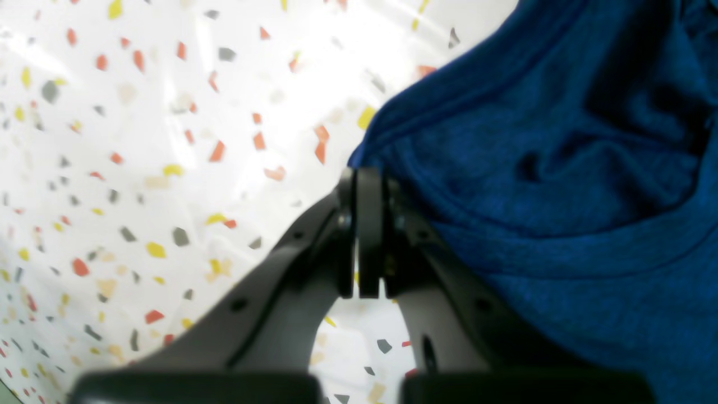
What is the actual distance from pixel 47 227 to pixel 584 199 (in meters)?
0.33

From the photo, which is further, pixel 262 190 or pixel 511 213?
pixel 262 190

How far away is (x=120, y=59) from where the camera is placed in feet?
0.57

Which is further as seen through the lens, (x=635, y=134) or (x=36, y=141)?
(x=36, y=141)

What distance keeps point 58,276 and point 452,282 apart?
27.7cm

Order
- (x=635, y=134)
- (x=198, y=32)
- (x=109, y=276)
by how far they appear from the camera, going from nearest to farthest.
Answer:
(x=635, y=134) < (x=198, y=32) < (x=109, y=276)

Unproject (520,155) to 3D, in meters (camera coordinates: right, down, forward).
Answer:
(0.073, -0.023, 0.142)

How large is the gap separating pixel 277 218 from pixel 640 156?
182 mm

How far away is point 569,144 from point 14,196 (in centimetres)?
33.9

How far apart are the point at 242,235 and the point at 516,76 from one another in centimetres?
16.7

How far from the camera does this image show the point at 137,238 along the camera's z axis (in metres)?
0.20

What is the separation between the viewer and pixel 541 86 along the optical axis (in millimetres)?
135

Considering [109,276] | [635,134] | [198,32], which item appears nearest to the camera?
[635,134]

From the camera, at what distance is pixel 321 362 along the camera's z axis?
19.7 cm

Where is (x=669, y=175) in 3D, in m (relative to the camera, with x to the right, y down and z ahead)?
(0.136, -0.013, 0.134)

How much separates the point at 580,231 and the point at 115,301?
287mm

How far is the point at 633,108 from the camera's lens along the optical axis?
0.426 feet

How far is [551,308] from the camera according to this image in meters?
0.15

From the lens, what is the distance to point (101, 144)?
0.605ft

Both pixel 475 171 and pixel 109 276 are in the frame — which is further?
pixel 109 276

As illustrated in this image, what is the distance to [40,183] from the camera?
0.20 meters

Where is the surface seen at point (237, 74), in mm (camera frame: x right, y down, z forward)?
(-69, -71, 166)

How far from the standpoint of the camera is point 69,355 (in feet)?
0.74
